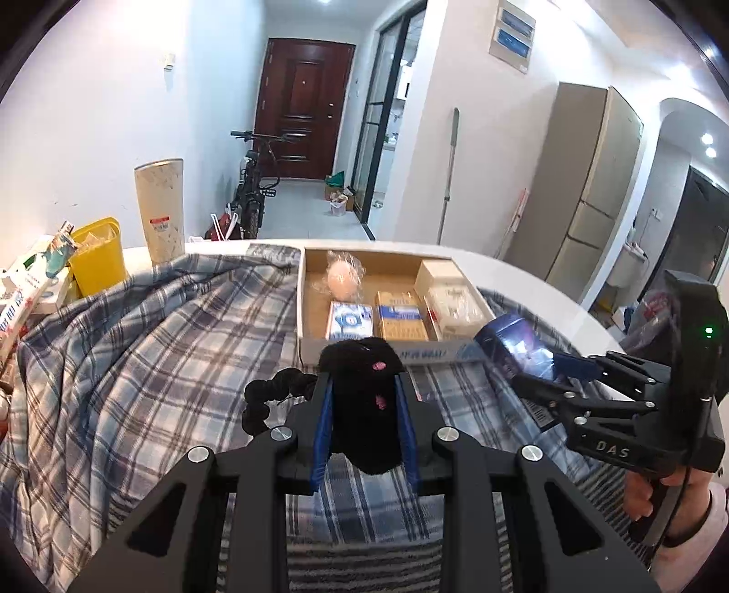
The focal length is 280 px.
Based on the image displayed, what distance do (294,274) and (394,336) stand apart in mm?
189

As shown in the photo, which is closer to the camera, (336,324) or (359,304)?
(336,324)

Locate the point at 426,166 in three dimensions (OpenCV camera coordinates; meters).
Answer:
(0.349, -0.793, 1.403)

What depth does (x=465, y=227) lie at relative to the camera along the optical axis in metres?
1.70

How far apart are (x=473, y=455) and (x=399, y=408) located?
0.04 meters

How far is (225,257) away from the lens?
33.8 cm

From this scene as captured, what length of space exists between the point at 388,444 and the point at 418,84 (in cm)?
174.8

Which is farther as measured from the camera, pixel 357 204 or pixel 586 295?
pixel 357 204

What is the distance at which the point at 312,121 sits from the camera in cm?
324.0

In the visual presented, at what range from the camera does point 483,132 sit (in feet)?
4.31

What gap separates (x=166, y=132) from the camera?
0.84 m

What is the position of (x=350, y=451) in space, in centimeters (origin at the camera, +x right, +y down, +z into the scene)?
(-0.6, 6.3, 11.1)

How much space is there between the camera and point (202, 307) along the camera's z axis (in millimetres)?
291

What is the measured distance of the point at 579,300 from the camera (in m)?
1.71

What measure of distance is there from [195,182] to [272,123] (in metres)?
2.48

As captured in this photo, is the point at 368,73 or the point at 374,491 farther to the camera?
the point at 368,73

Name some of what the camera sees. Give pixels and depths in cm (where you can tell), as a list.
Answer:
- tan pack (403, 317): 32.8 cm
- paper roll (160, 205): 30.7 cm
- black plush toy (365, 406): 11.3 cm
- blue-white pack (350, 319): 30.6 cm
- pale wrapped package (454, 299): 33.1 cm
- yellow bin (98, 260)

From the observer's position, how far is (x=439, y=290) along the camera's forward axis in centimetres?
34.4
